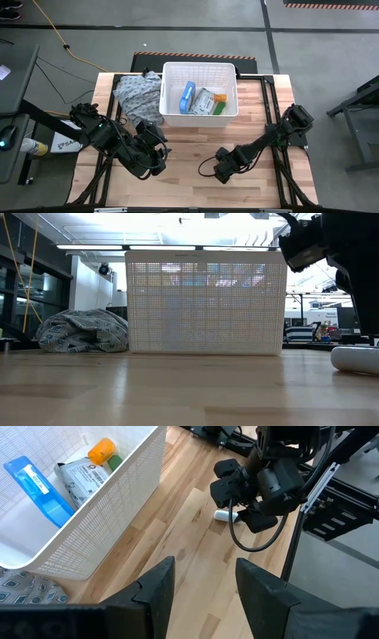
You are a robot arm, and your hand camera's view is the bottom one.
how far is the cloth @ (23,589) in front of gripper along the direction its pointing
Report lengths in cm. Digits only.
22
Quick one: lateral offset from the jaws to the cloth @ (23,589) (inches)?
left 13
